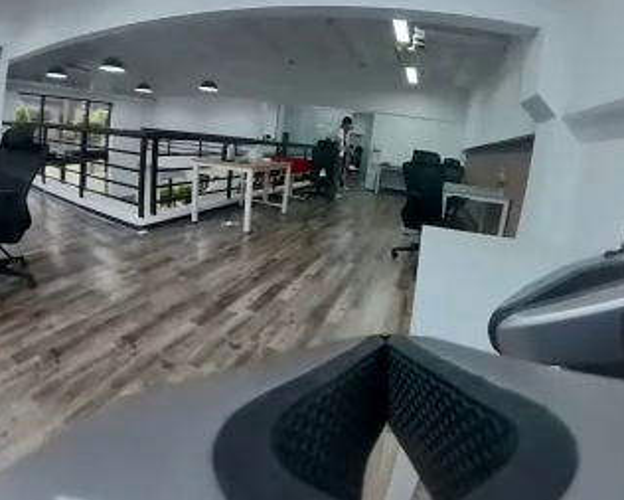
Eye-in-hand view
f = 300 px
**Question:** For this image, determine the depth of pixel (257, 273). (in metres)
**Answer:** 2.47

**Question:** What depth would a depth sensor at the camera report for pixel (204, 242)? (in metres)
**Answer:** 2.99

**Question:** Pixel (386, 28) is how far from the camera? (in metres)
**Answer:** 3.97

**Question:** Check whether pixel (176, 366) lies at a greater depth than pixel (534, 238).
**Answer:** no

**Question:** Could you figure out which of pixel (186, 354) and pixel (194, 192) is farther away?
**Answer:** pixel (194, 192)

